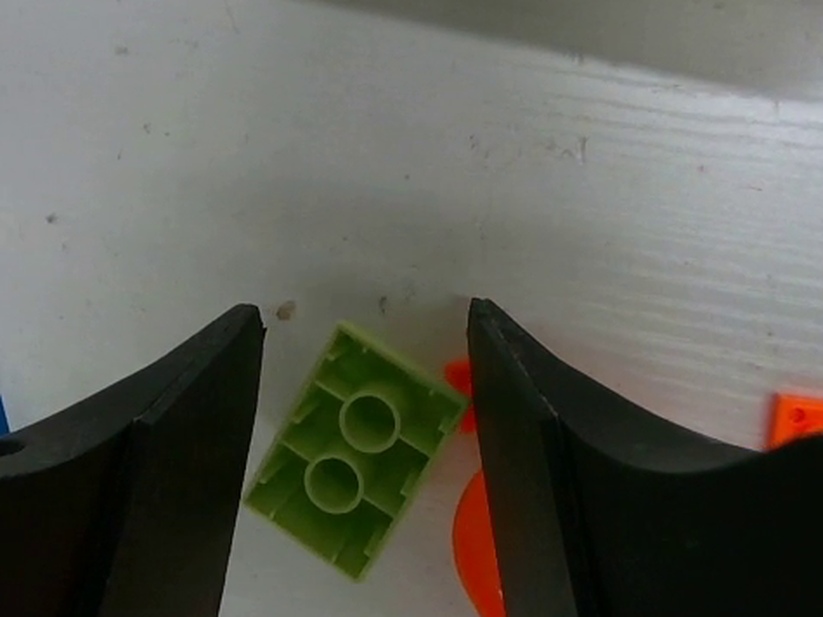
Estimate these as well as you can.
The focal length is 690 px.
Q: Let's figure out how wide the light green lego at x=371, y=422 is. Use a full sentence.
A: The breadth of the light green lego at x=371, y=422 is about 3.0 centimeters.
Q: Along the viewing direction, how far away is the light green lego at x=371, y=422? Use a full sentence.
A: From where the picture was taken, the light green lego at x=371, y=422 is about 14.2 centimeters away.
